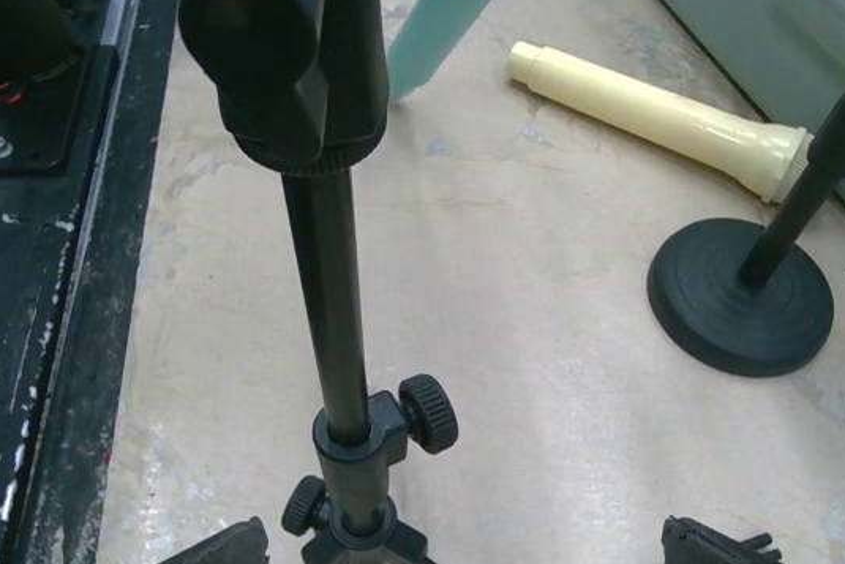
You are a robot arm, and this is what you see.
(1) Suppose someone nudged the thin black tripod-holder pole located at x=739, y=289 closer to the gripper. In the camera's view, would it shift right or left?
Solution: left
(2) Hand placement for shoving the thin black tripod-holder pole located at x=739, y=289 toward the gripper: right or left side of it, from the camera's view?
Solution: right
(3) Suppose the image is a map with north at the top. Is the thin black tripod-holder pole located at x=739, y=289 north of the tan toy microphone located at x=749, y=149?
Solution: no
